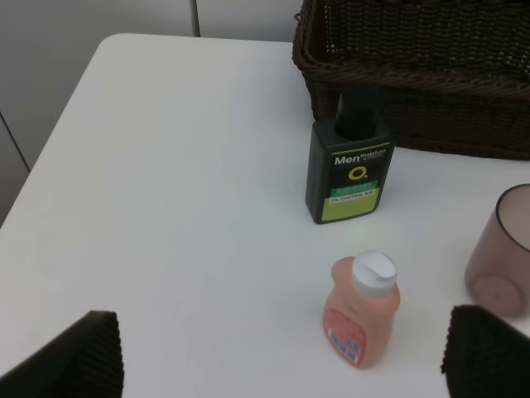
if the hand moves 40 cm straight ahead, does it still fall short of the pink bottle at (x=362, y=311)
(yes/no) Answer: no
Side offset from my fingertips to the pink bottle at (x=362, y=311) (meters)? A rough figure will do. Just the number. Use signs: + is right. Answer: +0.07
